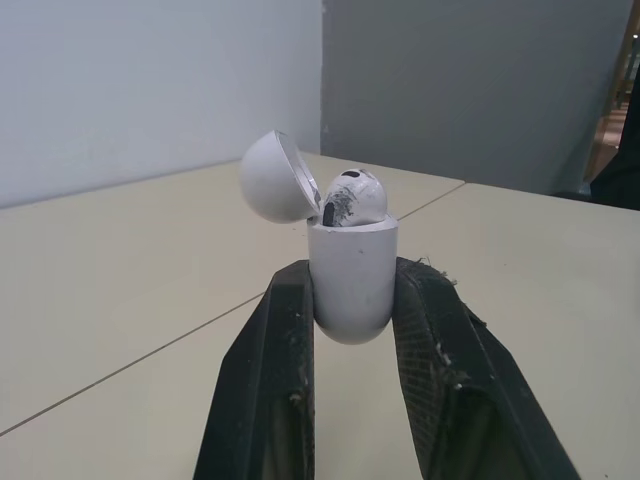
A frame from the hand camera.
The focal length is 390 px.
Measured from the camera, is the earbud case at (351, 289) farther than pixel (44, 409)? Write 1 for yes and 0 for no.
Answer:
0
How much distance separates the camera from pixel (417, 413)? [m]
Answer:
0.072 m.
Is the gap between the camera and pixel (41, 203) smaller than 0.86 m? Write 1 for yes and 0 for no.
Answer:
1
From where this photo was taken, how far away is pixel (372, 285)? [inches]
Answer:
Depth: 3.2 in.
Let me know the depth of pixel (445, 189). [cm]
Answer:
About 59.6 cm.
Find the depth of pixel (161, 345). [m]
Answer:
Somewhere near 0.245 m.
